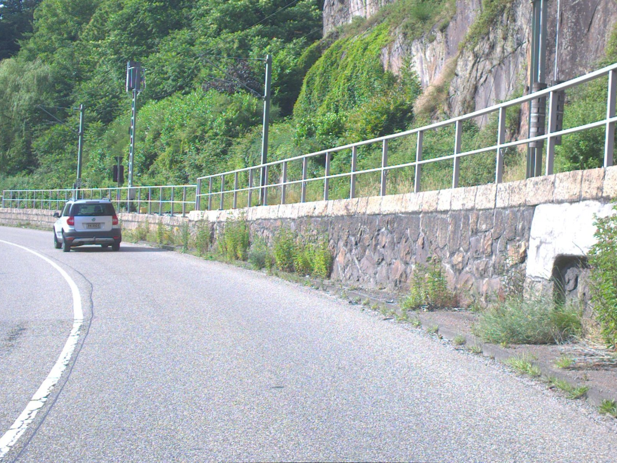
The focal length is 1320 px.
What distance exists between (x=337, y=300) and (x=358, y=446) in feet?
40.5

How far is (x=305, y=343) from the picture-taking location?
14.8 meters

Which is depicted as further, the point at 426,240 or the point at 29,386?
the point at 426,240

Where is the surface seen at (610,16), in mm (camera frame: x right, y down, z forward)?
(8920, -6295, 38890)

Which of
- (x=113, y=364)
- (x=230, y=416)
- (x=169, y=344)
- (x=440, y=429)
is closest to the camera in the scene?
(x=440, y=429)

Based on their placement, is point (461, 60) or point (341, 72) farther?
point (341, 72)

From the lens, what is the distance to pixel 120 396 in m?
10.9

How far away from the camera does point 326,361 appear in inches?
516

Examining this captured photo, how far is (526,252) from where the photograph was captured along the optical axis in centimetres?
1533

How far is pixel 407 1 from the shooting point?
3124 inches

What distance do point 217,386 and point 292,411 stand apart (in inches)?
64.8

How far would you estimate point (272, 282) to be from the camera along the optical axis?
25681 mm

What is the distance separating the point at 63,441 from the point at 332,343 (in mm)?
6295

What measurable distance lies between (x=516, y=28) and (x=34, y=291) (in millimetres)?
26930

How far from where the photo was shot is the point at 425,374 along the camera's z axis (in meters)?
12.0

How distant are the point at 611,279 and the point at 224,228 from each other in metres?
27.4

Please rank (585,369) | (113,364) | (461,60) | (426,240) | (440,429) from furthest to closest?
(461,60)
(426,240)
(113,364)
(585,369)
(440,429)

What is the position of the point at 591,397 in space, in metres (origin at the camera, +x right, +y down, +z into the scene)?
(2.14, 1.25, 9.96)

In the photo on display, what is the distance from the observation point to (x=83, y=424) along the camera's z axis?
9507 mm

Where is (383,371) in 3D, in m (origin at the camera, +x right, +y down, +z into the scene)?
(0.70, 1.29, 12.28)

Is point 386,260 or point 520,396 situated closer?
point 520,396

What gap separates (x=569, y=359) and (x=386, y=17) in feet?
225

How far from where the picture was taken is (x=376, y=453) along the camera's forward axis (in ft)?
27.1
